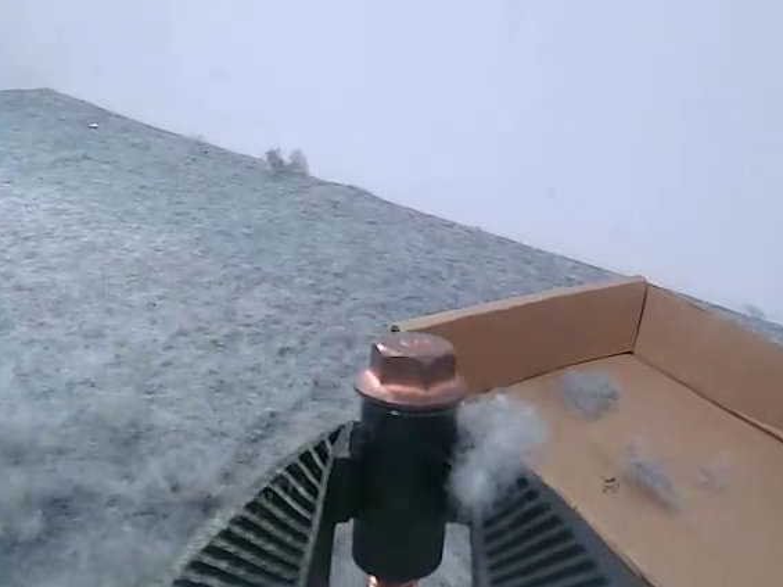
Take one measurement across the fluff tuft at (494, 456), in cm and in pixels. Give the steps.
True span ≈ 1.3 cm
Endpoints: (455, 451), (525, 460)
Span in pixels = √((525 - 455)² + (460 - 451)²) = 71 px
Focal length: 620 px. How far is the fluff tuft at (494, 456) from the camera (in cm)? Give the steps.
Distance = focal length × true span / span in pixels = 620 × 1.3 / 71 = 11.4 cm
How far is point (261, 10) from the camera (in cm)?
47.3
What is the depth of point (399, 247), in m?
0.40
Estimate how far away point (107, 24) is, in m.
0.55
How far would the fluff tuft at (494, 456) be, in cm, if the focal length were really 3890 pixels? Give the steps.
Distance = focal length × true span / span in pixels = 3890 × 1.3 / 71 = 71.2 cm
